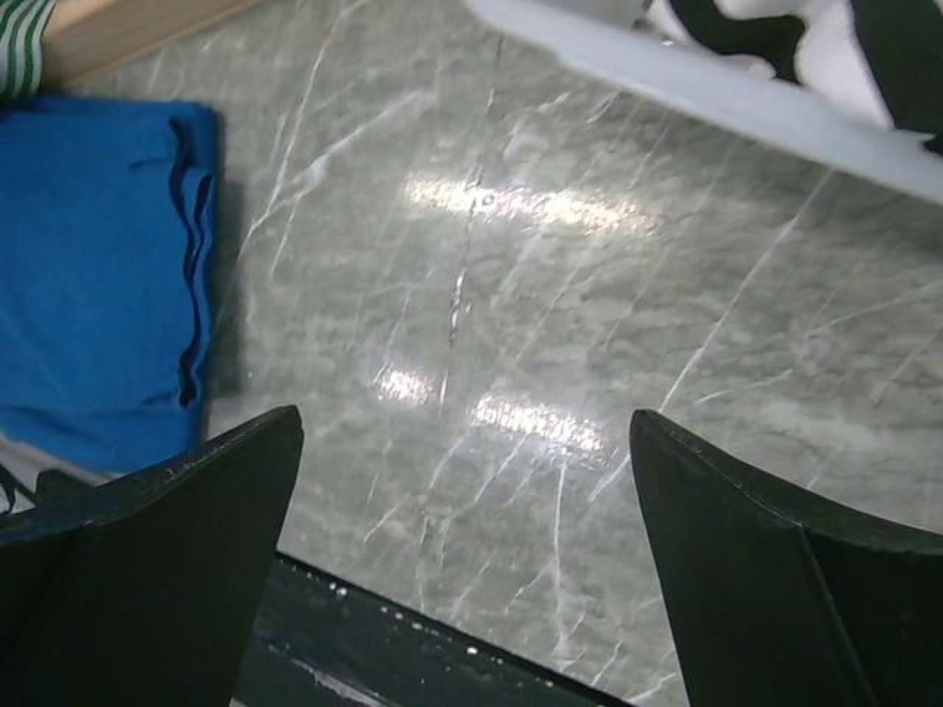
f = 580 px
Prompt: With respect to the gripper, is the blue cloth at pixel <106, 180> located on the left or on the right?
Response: left

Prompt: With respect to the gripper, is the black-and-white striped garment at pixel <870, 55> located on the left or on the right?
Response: right

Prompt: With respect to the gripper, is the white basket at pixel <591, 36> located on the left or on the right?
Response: right

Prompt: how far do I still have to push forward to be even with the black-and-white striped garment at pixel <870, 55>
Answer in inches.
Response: 3

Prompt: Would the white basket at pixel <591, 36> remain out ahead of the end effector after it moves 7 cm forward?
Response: Yes.

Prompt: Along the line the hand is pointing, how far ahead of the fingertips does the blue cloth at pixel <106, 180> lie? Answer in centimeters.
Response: 27

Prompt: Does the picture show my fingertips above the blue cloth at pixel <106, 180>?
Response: No.

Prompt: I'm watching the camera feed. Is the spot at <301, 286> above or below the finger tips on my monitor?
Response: Above.

